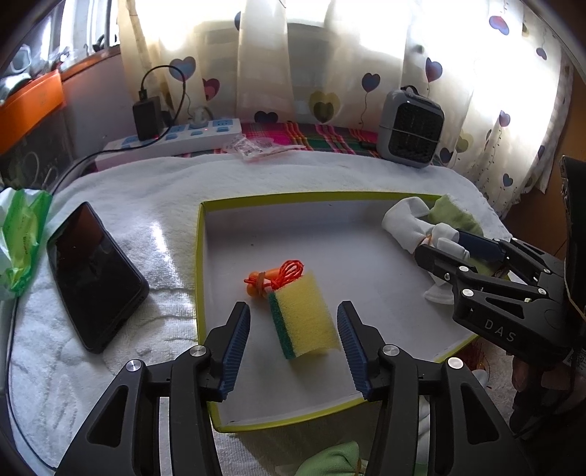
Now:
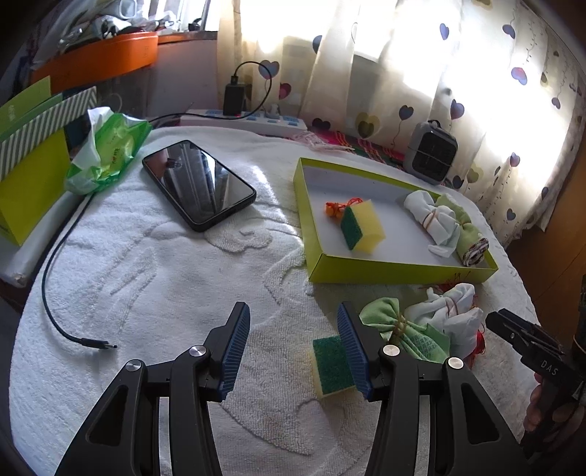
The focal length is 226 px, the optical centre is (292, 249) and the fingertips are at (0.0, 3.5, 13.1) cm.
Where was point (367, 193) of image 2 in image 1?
[325, 219]
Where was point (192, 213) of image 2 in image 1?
[82, 331]
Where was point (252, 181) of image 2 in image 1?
[149, 254]
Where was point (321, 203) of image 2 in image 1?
[242, 270]
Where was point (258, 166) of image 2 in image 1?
[160, 220]
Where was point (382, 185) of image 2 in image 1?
[345, 204]
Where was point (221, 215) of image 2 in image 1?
[108, 332]
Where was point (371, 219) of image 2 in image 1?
[311, 316]
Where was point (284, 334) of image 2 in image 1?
out of view
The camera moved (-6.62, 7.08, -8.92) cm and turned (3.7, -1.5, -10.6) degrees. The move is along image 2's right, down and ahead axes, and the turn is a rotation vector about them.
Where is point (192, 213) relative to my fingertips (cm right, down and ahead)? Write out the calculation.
Match in image 1: (82, 331)
Lens distortion: too large to triangulate
Depth ~ 19.3 cm
Right of the camera ~ -9.2 cm
Down from the camera ~ -3.3 cm
From the fingertips = (right, down, depth) - fingertips = (-9.2, -3.3, 19.3) - (0.0, 3.5, 13.1) = (-9.2, -6.8, 6.2) cm
Is that point where the fingertips would close? no
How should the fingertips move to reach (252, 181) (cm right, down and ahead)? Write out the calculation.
Match in image 1: (149, 254)
Lens distortion: too large to triangulate
Depth ~ 25.0 cm
Right of the camera ~ -4.6 cm
Down from the camera ~ -7.8 cm
From the fingertips = (right, down, depth) - fingertips = (-4.6, -7.8, 25.0) - (0.0, 3.5, 13.1) = (-4.6, -11.3, 11.9) cm
Is that point where the fingertips would close? no
